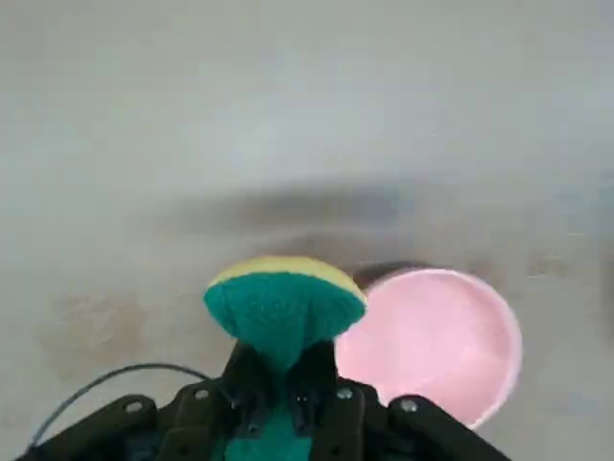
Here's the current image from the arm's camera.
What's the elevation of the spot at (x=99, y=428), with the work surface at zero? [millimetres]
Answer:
212 mm.
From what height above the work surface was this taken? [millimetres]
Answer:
294 mm.
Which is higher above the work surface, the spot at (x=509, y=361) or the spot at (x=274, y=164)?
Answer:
The spot at (x=509, y=361).
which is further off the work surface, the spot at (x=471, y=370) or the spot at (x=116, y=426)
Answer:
The spot at (x=116, y=426).
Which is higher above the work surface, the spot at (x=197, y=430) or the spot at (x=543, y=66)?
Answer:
The spot at (x=197, y=430).
